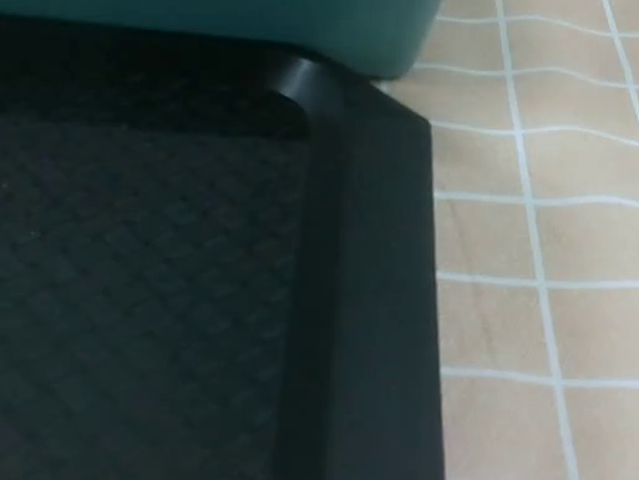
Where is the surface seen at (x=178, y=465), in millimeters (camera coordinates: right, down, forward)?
(-34, 54, 275)

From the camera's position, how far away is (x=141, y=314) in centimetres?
31.4

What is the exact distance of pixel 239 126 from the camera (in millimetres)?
388

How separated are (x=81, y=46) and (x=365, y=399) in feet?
0.654

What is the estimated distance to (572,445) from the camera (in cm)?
29.2

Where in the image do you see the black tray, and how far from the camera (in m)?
(364, 292), 0.298 m

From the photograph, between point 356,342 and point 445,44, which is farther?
point 445,44

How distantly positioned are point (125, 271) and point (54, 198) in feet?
0.136

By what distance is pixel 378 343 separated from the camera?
11.16 inches

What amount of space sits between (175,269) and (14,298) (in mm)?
45

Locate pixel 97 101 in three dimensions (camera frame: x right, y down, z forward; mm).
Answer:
(-77, -48, 394)

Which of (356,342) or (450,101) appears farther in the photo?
(450,101)

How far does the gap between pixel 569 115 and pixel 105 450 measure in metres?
0.220

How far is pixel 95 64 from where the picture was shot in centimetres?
40.7

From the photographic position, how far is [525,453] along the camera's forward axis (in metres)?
0.289

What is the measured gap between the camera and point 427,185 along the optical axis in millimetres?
336

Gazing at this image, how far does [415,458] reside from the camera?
0.257 meters

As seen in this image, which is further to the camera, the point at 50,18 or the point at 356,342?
the point at 50,18
